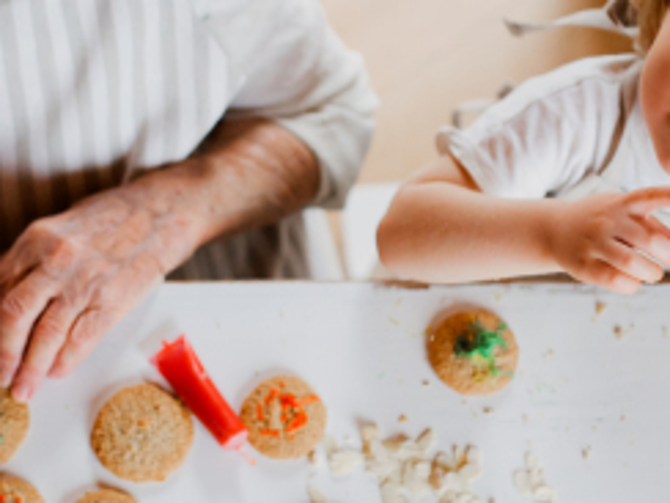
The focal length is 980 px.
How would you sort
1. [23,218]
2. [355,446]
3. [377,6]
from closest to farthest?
1. [355,446]
2. [23,218]
3. [377,6]

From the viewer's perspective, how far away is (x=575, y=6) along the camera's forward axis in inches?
89.0

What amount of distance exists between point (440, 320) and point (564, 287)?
14cm

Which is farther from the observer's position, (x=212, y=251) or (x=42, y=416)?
(x=212, y=251)

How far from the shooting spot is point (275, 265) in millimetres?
1363

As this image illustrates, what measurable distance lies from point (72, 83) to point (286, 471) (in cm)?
46

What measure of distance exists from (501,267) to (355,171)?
0.30 m

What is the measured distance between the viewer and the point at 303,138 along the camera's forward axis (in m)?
1.17

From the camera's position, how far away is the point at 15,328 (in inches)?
38.1

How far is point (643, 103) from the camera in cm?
101

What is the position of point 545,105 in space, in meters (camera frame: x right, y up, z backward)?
(0.24, 0.17, -1.11)

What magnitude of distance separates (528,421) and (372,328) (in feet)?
0.60

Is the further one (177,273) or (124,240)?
(177,273)

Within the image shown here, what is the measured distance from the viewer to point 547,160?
109 centimetres

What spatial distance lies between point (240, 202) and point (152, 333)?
0.72 ft

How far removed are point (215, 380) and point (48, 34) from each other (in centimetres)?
39

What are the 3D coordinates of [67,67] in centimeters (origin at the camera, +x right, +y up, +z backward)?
(-27, 19, -103)

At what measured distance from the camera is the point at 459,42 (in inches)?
87.7

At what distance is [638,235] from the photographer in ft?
2.91

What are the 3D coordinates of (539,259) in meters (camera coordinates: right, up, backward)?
(0.20, -0.01, -0.96)

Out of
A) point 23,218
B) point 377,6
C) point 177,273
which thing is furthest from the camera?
point 377,6

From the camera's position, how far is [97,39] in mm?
1015

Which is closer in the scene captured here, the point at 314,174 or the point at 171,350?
the point at 171,350
